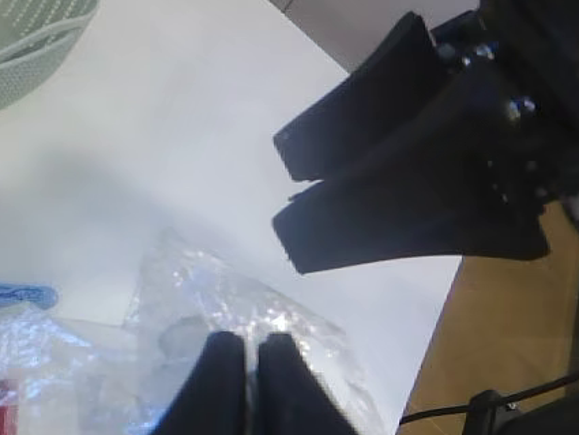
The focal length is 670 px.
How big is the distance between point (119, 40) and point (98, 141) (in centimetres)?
11.7

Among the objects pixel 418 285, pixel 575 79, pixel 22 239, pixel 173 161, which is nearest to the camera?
pixel 575 79

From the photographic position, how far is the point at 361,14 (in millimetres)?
1183

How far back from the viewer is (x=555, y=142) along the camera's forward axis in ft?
0.62

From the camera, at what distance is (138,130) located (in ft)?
1.72

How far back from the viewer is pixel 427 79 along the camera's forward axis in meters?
0.23

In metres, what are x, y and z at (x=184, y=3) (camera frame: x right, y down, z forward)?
(-0.102, -0.207, 0.641)

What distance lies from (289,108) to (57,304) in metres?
0.32

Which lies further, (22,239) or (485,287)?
(485,287)

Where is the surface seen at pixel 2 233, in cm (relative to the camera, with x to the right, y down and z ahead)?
(-18.2, 1.0, 41.3)

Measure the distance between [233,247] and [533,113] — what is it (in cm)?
34.9

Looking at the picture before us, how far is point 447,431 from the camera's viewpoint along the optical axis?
1555 millimetres

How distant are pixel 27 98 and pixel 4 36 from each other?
0.06m

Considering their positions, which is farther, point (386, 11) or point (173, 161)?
point (386, 11)

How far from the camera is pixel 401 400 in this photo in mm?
531

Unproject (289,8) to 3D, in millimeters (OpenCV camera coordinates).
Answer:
(0, -387, 1244)

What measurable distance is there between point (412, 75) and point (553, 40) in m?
0.05

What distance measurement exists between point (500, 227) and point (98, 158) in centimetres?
35.4

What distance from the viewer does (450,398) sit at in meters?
1.59

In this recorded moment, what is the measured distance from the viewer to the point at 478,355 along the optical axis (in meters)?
1.72

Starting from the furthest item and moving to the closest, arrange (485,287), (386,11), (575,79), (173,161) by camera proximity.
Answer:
(485,287) → (386,11) → (173,161) → (575,79)

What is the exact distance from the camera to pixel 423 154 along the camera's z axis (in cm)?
18.8
